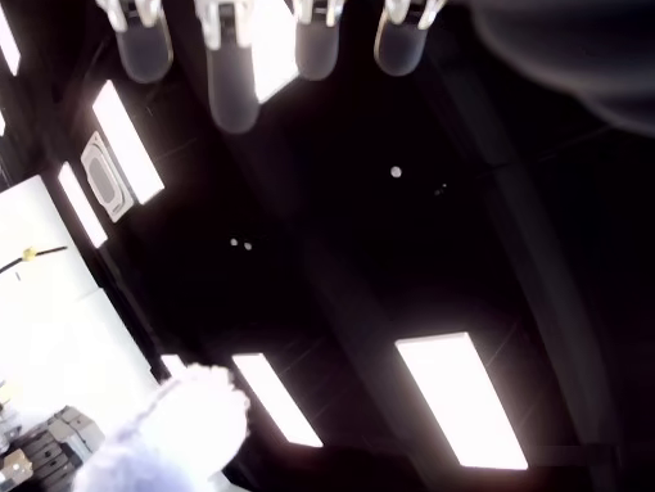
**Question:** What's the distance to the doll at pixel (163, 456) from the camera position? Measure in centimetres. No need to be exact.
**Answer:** About 13 centimetres.

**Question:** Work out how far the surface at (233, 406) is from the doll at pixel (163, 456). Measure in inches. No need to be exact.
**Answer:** Just about 1 inch.

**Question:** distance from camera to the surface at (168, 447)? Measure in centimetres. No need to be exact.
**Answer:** The surface at (168, 447) sits about 13 centimetres away.

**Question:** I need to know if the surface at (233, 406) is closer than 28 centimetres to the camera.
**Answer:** Yes

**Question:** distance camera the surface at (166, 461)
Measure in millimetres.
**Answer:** 127 millimetres from the camera.

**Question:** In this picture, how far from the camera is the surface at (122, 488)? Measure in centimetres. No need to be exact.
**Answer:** About 12 centimetres.

